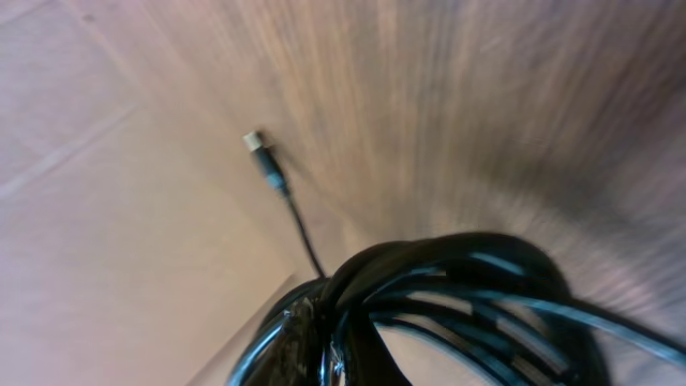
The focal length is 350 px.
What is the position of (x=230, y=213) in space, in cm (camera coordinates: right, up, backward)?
(-21.9, -4.6, -69.9)

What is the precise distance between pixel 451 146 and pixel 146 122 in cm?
50.2

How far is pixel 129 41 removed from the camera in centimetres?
30.7

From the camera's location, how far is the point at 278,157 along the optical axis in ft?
0.842

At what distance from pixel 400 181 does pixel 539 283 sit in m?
0.067

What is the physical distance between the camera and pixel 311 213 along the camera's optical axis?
12.54 inches

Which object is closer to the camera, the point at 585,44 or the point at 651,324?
the point at 585,44

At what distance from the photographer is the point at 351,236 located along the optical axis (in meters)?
0.284

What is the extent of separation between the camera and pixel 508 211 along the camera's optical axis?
0.120 m

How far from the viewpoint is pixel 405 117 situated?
0.120m

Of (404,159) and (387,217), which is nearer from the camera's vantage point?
(404,159)

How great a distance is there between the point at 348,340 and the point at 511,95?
0.069 m

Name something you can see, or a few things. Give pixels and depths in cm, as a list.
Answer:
- pale plug (254, 139): 25.1 cm

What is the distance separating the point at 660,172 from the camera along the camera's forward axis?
0.074m

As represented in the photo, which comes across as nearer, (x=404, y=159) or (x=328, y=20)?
(x=328, y=20)

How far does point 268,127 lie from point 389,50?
0.135m

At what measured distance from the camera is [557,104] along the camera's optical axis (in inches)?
3.10

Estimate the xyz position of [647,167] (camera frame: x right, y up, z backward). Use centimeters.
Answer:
(6.8, 0.5, -7.6)
